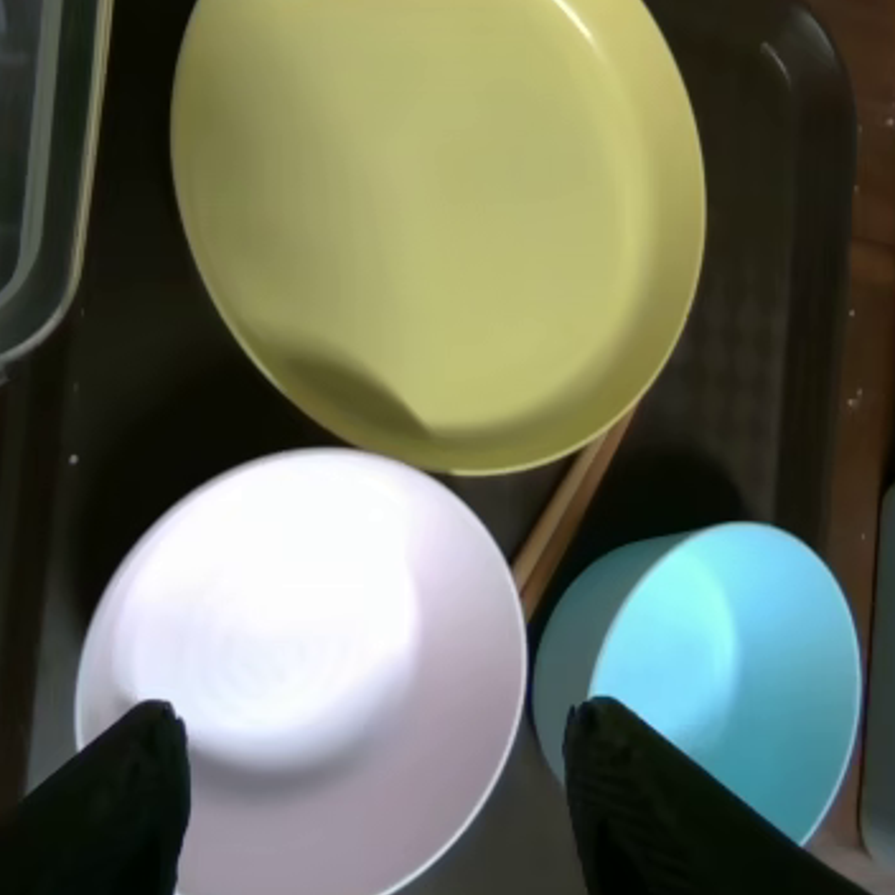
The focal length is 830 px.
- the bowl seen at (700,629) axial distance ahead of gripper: 182 mm
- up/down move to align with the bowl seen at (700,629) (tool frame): 127 mm down
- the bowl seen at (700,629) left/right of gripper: right
